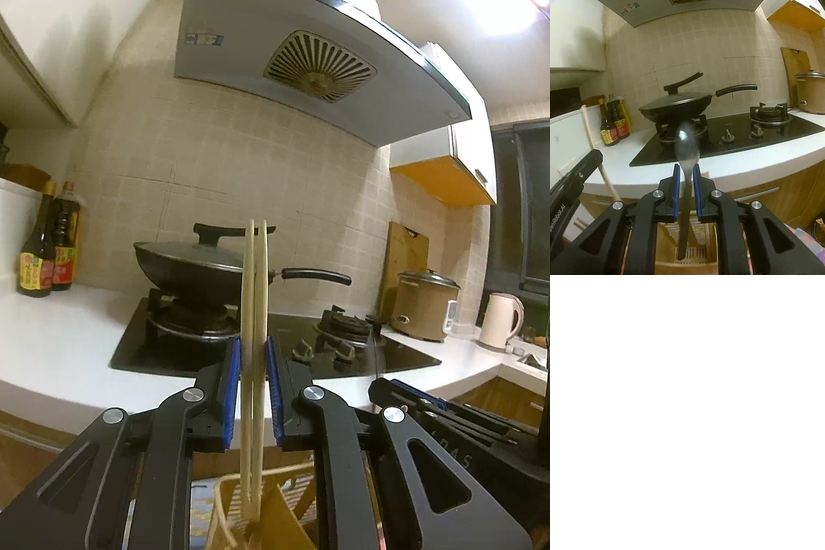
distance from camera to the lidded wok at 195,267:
0.41 metres
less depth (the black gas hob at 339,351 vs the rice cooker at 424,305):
the black gas hob
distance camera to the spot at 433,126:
0.71 metres
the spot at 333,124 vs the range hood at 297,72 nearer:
the range hood at 297,72
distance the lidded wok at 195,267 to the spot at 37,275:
0.40 metres
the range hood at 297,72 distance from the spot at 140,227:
0.70 metres
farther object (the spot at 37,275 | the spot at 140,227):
the spot at 140,227
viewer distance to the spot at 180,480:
0.04 metres
